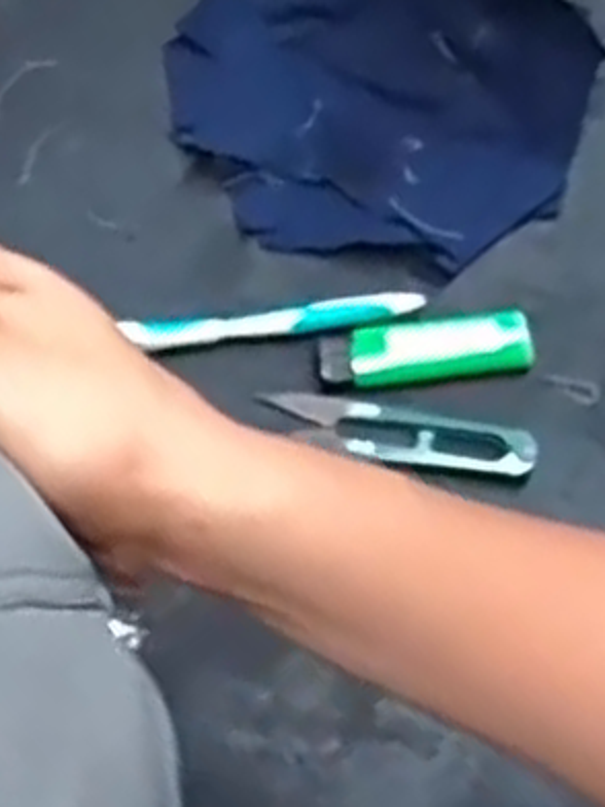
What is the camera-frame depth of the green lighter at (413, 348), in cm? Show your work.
Edge pixels: (317, 364), (532, 337)
Real size across the view ~ 8.2 cm
Size in the image = sqrt((532 - 317)**2 + (364 - 337)**2) = 217 px
Focal length ~ 1450 px
Distance from the camera = focal length * real size / size in the image = 1450 * 8.2 / 217 = 54.8 cm
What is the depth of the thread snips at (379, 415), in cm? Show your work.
Edge pixels: (256, 398), (537, 450)
Real size across the view ~ 10.6 cm
Size in the image = sqrt((537 - 256)**2 + (450 - 398)**2) = 286 px
Distance from the camera = focal length * real size / size in the image = 1450 * 10.6 / 286 = 53.7 cm
